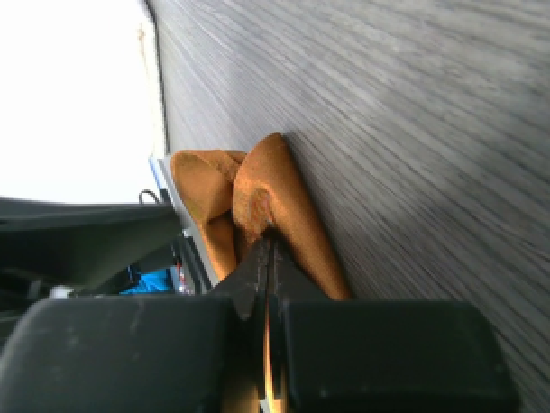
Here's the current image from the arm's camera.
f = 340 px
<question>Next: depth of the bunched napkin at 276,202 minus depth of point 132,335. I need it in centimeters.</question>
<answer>8.7 cm more distance.</answer>
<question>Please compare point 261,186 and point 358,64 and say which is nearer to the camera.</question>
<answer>Looks like point 358,64.</answer>
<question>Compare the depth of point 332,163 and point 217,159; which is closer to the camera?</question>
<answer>point 332,163</answer>
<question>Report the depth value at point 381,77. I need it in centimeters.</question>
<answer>Estimated at 8.1 cm.</answer>
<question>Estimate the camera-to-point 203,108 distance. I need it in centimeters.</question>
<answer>Somewhere near 23.4 cm.</answer>
